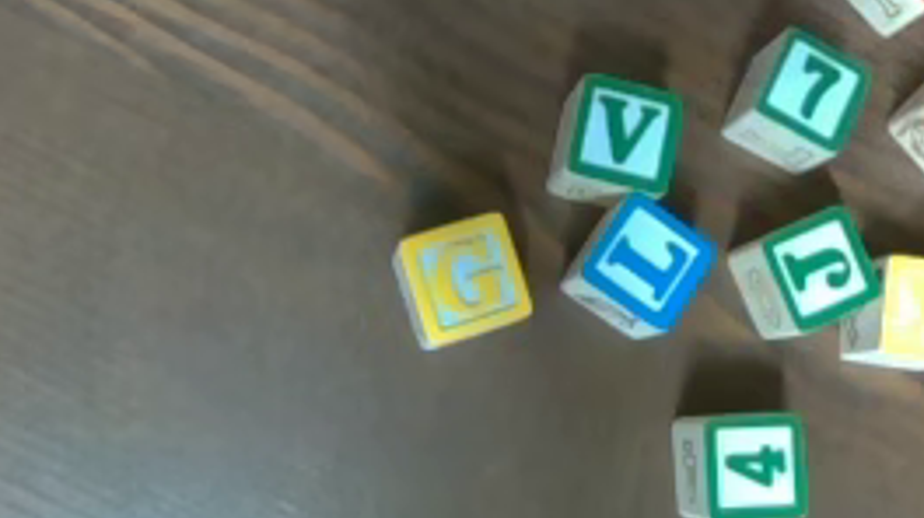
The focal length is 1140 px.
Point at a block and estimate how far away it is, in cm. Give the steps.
Pixel: (456, 260)
Edges: (403, 299), (516, 263)
Apparent size = √((516 − 403)² + (299 − 263)²) = 119 px
Physical size ≈ 3.2 cm
Distance = focal length × physical size / apparent size = 1140 × 3.2 / 119 = 30.7 cm
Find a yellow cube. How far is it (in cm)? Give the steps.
Pixel: (908, 330)
Edges: (903, 369), (916, 257)
Apparent size = √((916 − 903)² + (369 − 257)²) = 113 px
Physical size ≈ 3.4 cm
Distance = focal length × physical size / apparent size = 1140 × 3.4 / 113 = 34.3 cm
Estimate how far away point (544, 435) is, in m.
0.34
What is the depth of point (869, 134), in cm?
37.5
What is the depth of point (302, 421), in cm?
32.7
